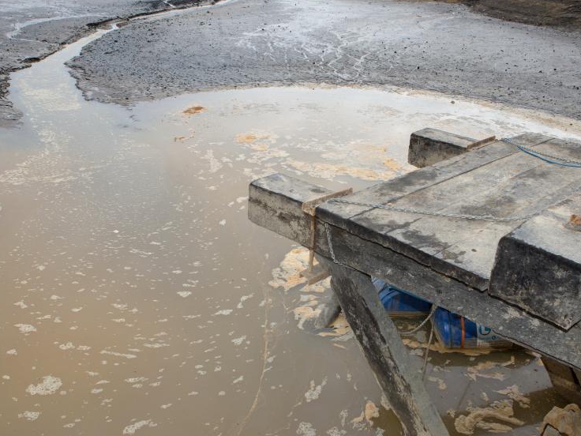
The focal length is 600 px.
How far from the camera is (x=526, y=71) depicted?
10.4 m

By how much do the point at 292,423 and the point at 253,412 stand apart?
0.24 m

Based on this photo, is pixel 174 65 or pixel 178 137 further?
pixel 174 65

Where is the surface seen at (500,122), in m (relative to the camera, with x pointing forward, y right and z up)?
(7.91, 2.79, 1.28)

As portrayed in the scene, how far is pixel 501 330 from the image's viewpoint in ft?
6.97

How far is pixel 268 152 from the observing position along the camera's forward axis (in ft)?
22.6

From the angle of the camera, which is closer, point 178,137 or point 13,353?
point 13,353

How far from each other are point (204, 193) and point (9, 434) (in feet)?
10.4

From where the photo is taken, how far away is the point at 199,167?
21.6 ft

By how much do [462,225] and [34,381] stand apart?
2.69 m

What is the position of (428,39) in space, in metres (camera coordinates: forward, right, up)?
(12.73, 2.94, 3.79)

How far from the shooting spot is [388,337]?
8.55 ft

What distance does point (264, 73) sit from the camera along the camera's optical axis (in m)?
10.3

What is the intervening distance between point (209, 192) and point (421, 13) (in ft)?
39.4

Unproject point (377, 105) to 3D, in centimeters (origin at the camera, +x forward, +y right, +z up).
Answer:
(868, 127, 163)

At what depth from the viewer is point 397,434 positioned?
3.35 metres

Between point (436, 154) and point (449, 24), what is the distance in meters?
12.0

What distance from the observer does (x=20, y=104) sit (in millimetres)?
8465

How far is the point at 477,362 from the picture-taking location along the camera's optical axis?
3920 mm

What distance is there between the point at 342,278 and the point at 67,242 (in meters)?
3.18

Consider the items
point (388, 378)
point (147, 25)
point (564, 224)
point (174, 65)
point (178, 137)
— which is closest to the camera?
point (564, 224)

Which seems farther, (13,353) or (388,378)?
(13,353)

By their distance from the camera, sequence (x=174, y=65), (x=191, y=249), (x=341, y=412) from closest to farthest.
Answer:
(x=341, y=412)
(x=191, y=249)
(x=174, y=65)
